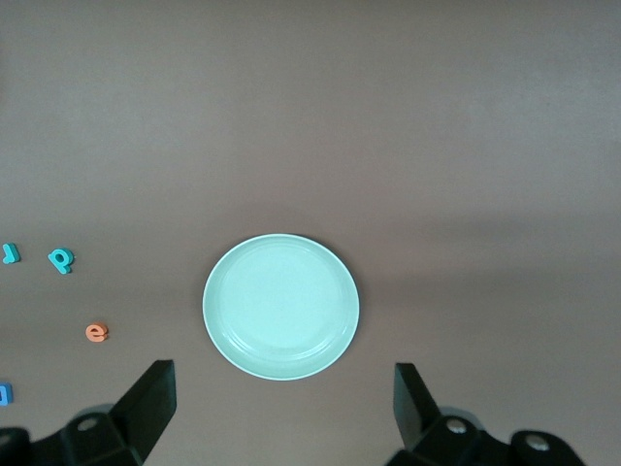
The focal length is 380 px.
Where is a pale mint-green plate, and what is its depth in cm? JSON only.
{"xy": [281, 306], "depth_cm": 49.5}
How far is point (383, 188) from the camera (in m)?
0.465
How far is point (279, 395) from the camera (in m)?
0.527
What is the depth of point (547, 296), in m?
0.488
